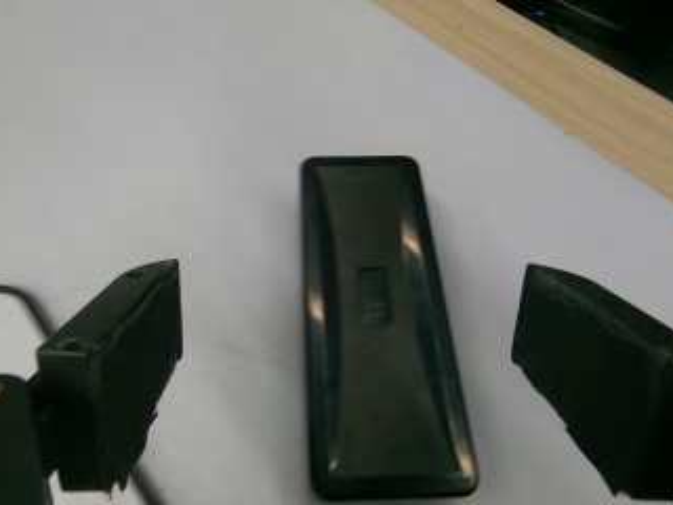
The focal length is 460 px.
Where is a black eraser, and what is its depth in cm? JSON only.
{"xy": [383, 419], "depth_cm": 13.8}
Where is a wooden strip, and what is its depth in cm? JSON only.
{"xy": [594, 95], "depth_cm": 24.8}
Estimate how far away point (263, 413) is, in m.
0.165
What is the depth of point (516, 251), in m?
0.199
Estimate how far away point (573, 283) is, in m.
0.085
